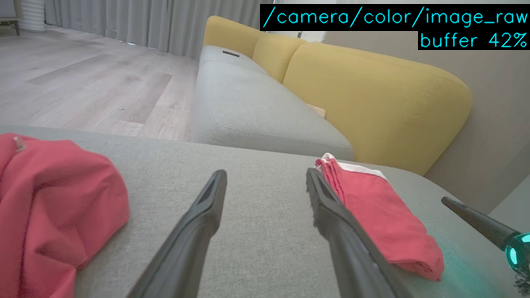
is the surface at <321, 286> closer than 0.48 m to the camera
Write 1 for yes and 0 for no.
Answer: 1
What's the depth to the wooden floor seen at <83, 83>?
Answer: 1.29 m
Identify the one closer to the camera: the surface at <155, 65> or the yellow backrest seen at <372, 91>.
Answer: the yellow backrest seen at <372, 91>
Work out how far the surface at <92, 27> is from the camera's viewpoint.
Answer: 2.66 m
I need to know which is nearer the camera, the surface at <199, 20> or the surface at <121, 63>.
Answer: the surface at <121, 63>
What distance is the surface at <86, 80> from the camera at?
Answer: 1.35 m
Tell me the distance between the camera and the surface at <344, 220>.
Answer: 0.07 m
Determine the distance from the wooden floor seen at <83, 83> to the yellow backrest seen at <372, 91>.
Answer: 1.72 m
